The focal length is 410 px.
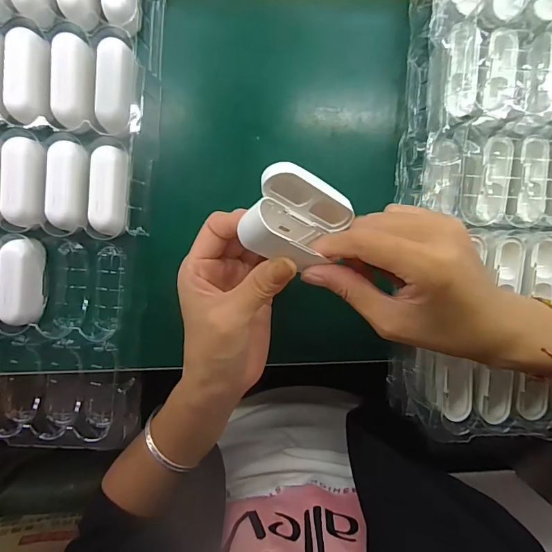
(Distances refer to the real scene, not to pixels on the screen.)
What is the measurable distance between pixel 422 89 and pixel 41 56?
27.8 centimetres

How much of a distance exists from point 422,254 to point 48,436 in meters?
0.291

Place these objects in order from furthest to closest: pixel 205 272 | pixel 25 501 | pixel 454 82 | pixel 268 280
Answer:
pixel 25 501, pixel 454 82, pixel 205 272, pixel 268 280

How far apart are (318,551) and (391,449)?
0.273 feet

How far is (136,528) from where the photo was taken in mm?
324

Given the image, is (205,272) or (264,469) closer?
(205,272)

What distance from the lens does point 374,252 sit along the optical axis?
8.55 inches

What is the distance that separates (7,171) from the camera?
0.290m

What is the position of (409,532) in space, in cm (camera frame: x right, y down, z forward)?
(7.6, 14.7, 23.5)

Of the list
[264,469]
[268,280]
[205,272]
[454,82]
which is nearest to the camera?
[268,280]

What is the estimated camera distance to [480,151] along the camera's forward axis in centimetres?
29.7

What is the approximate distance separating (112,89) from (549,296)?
0.352 metres

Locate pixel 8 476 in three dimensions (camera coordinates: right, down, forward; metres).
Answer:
(-0.576, 0.431, 0.883)

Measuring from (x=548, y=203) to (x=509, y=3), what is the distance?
0.151 m

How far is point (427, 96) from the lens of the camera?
0.311 m

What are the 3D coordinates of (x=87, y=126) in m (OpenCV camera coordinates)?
(-0.136, -0.108, 0.295)

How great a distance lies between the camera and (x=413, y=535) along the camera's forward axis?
0.231 meters

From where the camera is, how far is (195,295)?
26.9cm

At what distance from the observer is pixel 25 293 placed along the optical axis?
0.301 metres

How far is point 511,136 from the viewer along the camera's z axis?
310 mm

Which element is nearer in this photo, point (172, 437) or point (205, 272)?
point (205, 272)

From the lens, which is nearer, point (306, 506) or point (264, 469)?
point (306, 506)

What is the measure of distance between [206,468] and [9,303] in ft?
0.652
